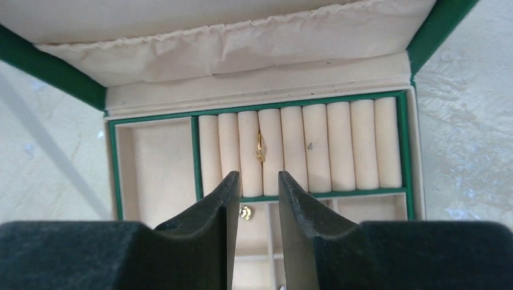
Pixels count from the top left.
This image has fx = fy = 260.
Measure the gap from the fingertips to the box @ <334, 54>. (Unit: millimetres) ~90 mm
